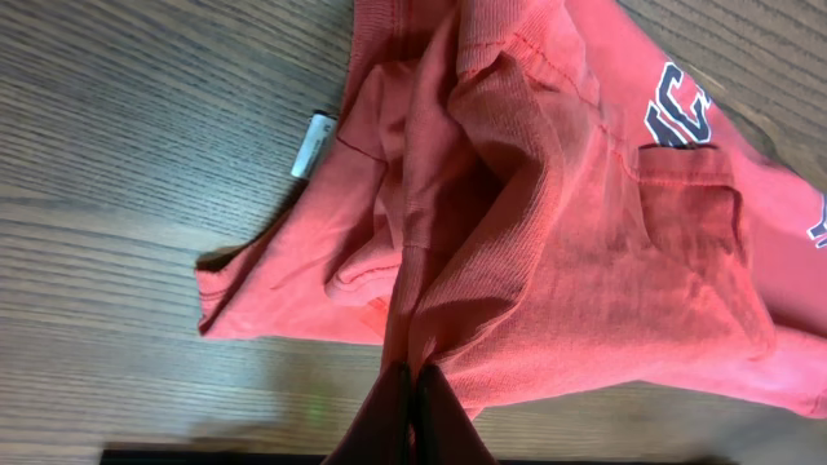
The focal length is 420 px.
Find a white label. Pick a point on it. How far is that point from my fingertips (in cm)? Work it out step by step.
Where the fingertips would meet: at (411, 382), depth ~ 9.5 cm
White label: at (319, 133), depth ~ 18.0 cm
Ahead = object depth - fingertip depth = 18.0 - 9.5 = 8.5 cm
Right of the fingertips ~ -4.0 cm
Down from the fingertips ~ -7.7 cm
Distance = sqrt(ahead**2 + right**2 + down**2) = sqrt(8.5**2 + (-4.0)**2 + (-7.7)**2) = 12.1 cm
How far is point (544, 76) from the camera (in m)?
0.172
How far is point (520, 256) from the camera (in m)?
0.114
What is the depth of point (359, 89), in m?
0.170
